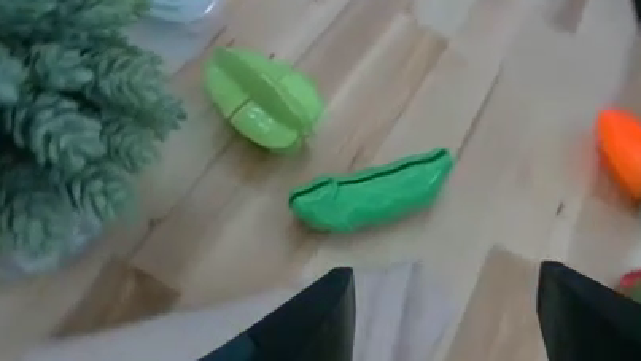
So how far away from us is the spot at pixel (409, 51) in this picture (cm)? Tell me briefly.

The spot at pixel (409, 51) lies at roughly 38cm from the camera.

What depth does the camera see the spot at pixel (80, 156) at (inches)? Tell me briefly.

Seen from the camera, the spot at pixel (80, 156) lies at a depth of 7in.

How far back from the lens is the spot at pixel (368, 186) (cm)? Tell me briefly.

The camera sees the spot at pixel (368, 186) at a depth of 28cm.

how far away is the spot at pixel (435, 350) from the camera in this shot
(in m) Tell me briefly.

The estimated depth of the spot at pixel (435, 350) from the camera is 0.26m.

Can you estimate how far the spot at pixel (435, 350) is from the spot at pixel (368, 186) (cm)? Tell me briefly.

The spot at pixel (368, 186) and the spot at pixel (435, 350) sit about 9cm from each other.

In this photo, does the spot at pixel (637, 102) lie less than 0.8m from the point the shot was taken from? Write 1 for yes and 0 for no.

1

